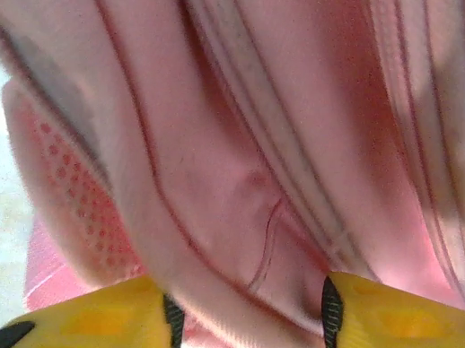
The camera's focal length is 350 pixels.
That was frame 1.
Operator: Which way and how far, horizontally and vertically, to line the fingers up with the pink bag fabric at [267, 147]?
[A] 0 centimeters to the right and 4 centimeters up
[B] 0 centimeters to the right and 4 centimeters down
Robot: A
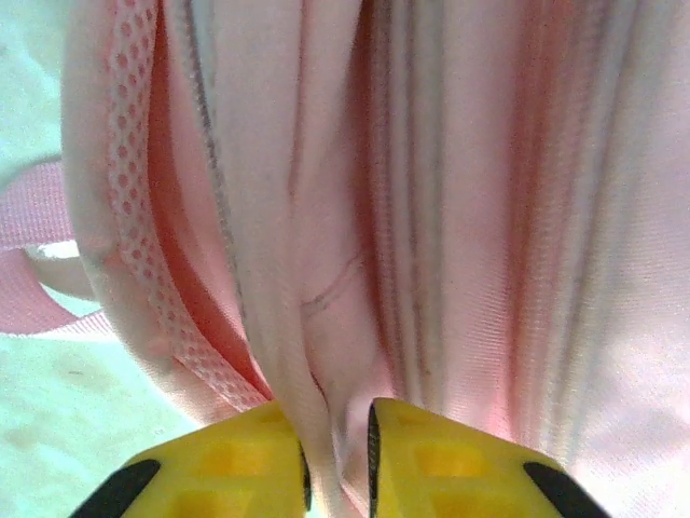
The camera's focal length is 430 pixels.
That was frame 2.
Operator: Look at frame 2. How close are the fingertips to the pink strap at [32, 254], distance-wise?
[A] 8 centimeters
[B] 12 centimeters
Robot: B
